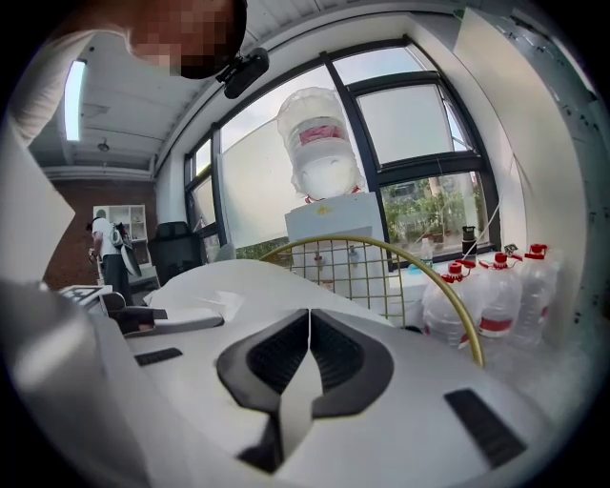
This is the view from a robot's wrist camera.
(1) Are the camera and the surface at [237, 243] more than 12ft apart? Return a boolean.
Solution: False
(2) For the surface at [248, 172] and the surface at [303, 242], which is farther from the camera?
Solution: The surface at [248, 172].
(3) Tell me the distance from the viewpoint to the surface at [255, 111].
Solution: 4ft.
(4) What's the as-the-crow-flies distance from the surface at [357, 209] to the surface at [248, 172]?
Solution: 5ft.
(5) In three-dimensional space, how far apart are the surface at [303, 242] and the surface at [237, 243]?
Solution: 5ft.
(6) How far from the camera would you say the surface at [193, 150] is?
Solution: 6ft.
